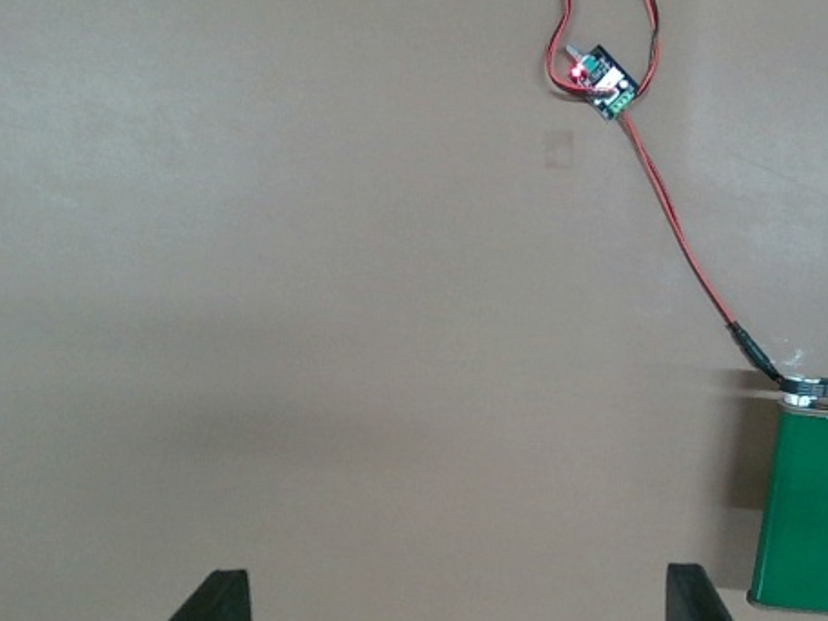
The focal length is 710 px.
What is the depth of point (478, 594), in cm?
59.9
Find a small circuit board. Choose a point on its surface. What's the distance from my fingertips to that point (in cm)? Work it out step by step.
Where the fingertips would meet: at (462, 582), depth ≈ 16.4 cm
Small circuit board: at (596, 71), depth ≈ 54.7 cm
Ahead = object depth - fingertip depth = 54.7 - 16.4 = 38.3 cm
Right of the fingertips ≈ 8.0 cm
Down from the fingertips ≈ -25.3 cm
Straight-line distance = sqrt(ahead^2 + right^2 + down^2) = sqrt(38.3^2 + 8.0^2 + (-25.3)^2) = 46.6 cm
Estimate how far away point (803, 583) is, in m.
0.53
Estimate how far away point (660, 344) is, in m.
0.58
